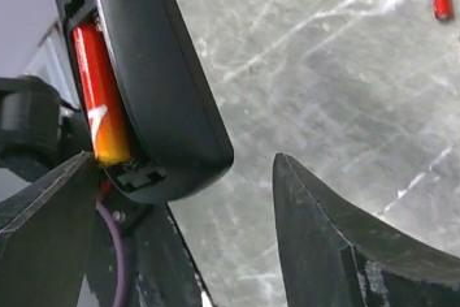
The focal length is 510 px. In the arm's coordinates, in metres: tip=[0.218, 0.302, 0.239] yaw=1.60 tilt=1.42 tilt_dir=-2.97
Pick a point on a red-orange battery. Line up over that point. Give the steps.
Red-orange battery: at (104, 107)
Spot straight below the gripper: (183, 164)
Error right in the image: about -0.010 m
Error up in the image: about 0.013 m
Image right, in the arm's axes = (cos(yaw), sin(yaw)) = (cos(1.60), sin(1.60)) = (-0.029, 1.000)
Image up, in the arm's axes = (-sin(yaw), cos(yaw)) = (-1.000, -0.029)
Move = error right * image right + error up * image up = -0.010 * (-0.029, 1.000) + 0.013 * (-1.000, -0.029) = (-0.013, -0.010) m
Target = tip + move = (0.218, 0.302) + (-0.013, -0.010) = (0.205, 0.292) m
Distance to move = sqrt((-0.013)^2 + (-0.010)^2) = 0.016 m
Lined up already (within 0.02 m)? 0.016 < 0.02, so yes
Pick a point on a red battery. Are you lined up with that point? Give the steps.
Red battery: at (442, 0)
Spot straight below the gripper: (183, 164)
Error right in the image: about 0.027 m
Error up in the image: about 0.171 m
Image right, in the arm's axes = (cos(yaw), sin(yaw)) = (cos(1.60), sin(1.60)) = (-0.029, 1.000)
Image up, in the arm's axes = (-sin(yaw), cos(yaw)) = (-1.000, -0.029)
Move = error right * image right + error up * image up = 0.027 * (-0.029, 1.000) + 0.171 * (-1.000, -0.029) = (-0.172, 0.022) m
Target = tip + move = (0.218, 0.302) + (-0.172, 0.022) = (0.046, 0.324) m
Distance to move = sqrt((-0.172)^2 + 0.022^2) = 0.173 m
Lined up (within 0.02 m)? 0.173 >= 0.02, so no
